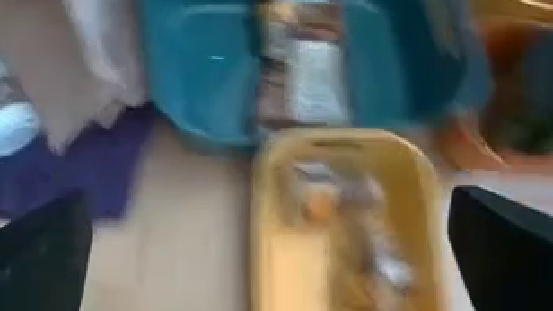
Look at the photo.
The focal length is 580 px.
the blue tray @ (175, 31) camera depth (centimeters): 42.8
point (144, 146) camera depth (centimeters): 40.1
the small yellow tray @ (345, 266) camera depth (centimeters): 39.5
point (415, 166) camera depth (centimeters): 38.1
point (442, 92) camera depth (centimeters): 40.5
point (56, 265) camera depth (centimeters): 8.7
